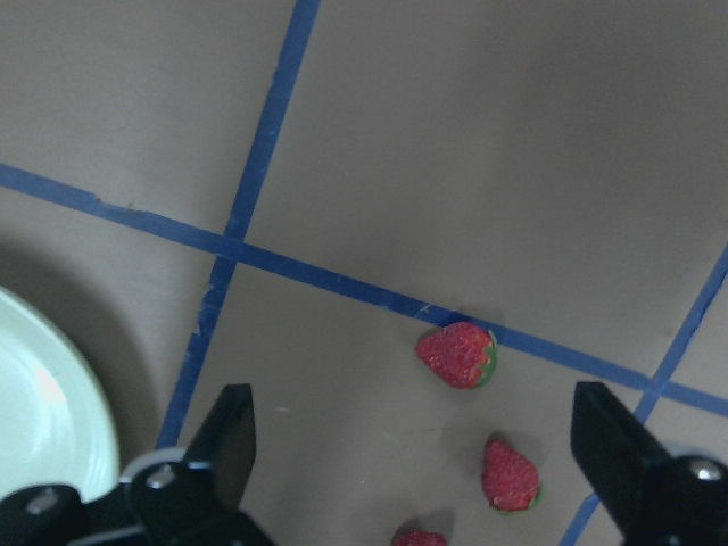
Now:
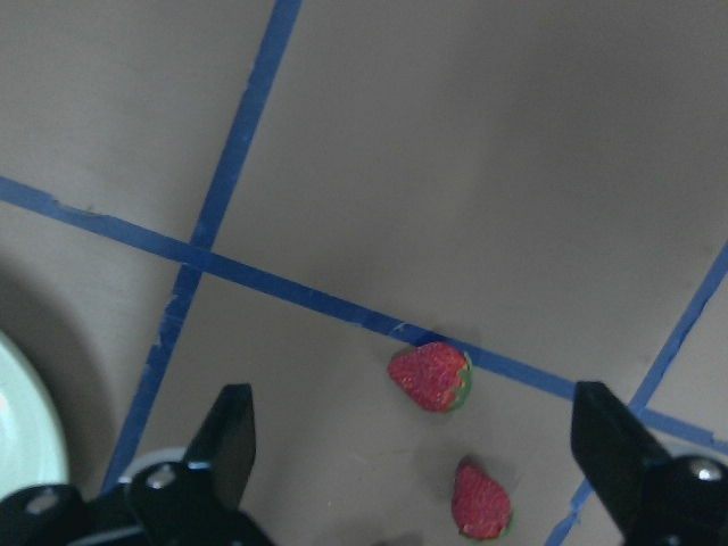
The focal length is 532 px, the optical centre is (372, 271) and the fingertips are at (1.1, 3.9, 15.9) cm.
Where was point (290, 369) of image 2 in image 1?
[322, 353]
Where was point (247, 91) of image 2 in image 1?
[272, 88]
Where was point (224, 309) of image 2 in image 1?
[258, 297]
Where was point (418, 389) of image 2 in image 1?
[445, 367]
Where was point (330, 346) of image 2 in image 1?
[359, 329]
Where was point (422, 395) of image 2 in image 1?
[449, 372]
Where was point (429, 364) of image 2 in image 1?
[455, 343]
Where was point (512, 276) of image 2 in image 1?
[531, 257]
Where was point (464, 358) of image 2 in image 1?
[489, 336]
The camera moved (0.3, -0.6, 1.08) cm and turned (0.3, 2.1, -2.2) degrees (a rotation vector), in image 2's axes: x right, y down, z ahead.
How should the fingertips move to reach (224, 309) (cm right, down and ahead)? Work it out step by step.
In image 1: (258, 297)
Lens distortion: small
Without the rotation = (258, 297) rotated by (-0.3, -2.1, 2.2) degrees = (236, 295)
Shift in y = 295 − 309 = -14 px
Pixels from centre = 295 − 271 = 24 px
Depth = (focal length × move down − pixels from centre × move ahead) ÷ shift = (532 × (-0.6) − 24 × 1.08) ÷ (-14) = (-319.2 − 25.92) ÷ (-14) = -345.12 ÷ (-14) = 24.7 cm
Right of the camera = (x − centre x) × depth ÷ focal length = (224 − 372) × 24.7 ÷ 532 = -6.9 cm
Down from the camera = (y − centre y) × depth ÷ focal length = (309 − 271) × 24.7 ÷ 532 = 1.8 cm
From the fingertips = (right, down, depth) − fingertips = (-6.9, 1.8, 24.7) − (1.1, 3.9, 15.9) = (-8.0, -2.1, 8.8) cm
Between the fingers? no
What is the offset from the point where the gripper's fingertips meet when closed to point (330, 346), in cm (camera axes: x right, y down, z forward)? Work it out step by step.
In image 1: (359, 329)
Lens distortion: small
Without the rotation = (359, 329) rotated by (-0.3, -2.1, 2.2) degrees = (337, 331)
Shift in y = 331 − 346 = -15 px
Pixels from centre = 331 − 271 = 60 px
Depth = (focal length × move down − pixels from centre × move ahead) ÷ shift = (532 × (-0.6) − 60 × 1.08) ÷ (-15) = (-319.2 − 64.8) ÷ (-15) = -384 ÷ (-15) = 25.6 cm
Right of the camera = (x − centre x) × depth ÷ focal length = (330 − 372) × 25.6 ÷ 532 = -2.0 cm
Down from the camera = (y − centre y) × depth ÷ focal length = (346 − 271) × 25.6 ÷ 532 = 3.6 cm
From the fingertips = (right, down, depth) − fingertips = (-2.0, 3.6, 25.6) − (1.1, 3.9, 15.9) = (-3.1, -0.3, 9.7) cm
Between the fingers? no
